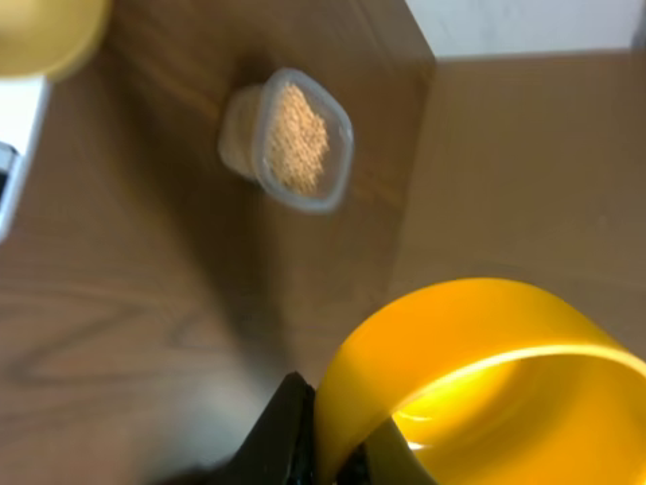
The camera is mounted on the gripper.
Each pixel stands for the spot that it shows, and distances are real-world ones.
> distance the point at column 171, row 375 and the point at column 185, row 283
9.3 cm
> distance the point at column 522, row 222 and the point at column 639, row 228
18.4 cm
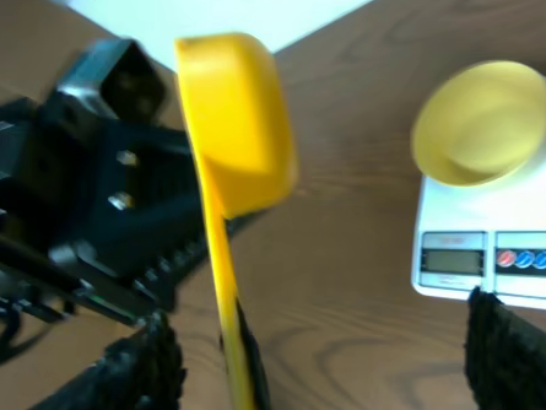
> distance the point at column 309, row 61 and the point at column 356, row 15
11.3 cm
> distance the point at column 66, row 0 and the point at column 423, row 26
75.7 cm
